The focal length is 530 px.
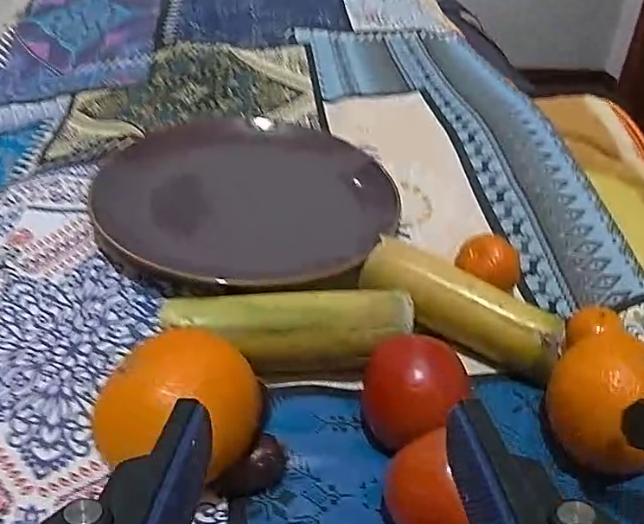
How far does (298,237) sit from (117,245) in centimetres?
10.5

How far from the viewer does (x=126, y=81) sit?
1.553ft

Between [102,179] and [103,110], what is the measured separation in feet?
0.531

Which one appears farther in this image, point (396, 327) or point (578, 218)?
point (578, 218)

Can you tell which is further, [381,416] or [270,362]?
[270,362]

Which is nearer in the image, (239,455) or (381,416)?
(239,455)

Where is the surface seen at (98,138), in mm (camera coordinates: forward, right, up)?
(389, -178, 99)

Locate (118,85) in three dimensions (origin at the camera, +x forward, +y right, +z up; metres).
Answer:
(0.470, -0.197, 0.172)

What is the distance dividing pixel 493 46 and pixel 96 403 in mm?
1702

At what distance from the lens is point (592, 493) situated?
7.54 inches

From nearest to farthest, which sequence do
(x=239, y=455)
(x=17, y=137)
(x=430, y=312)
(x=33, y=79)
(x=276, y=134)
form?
(x=239, y=455), (x=430, y=312), (x=276, y=134), (x=17, y=137), (x=33, y=79)

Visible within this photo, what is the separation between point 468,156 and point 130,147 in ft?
0.798

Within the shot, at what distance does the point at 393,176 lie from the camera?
1.230 ft

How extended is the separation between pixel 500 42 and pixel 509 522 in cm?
204.0

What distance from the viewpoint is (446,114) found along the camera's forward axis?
422 millimetres

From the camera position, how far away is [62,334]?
24.0 centimetres

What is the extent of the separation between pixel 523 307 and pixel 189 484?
19.8 centimetres

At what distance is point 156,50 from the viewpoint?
1.647ft

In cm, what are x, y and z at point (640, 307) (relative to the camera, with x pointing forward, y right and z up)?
(27.6, 19.0, -2.6)

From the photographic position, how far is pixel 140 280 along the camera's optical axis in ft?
0.886

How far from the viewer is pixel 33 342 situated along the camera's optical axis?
0.233m

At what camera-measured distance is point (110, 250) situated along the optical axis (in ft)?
0.941

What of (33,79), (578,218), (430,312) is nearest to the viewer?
(430,312)
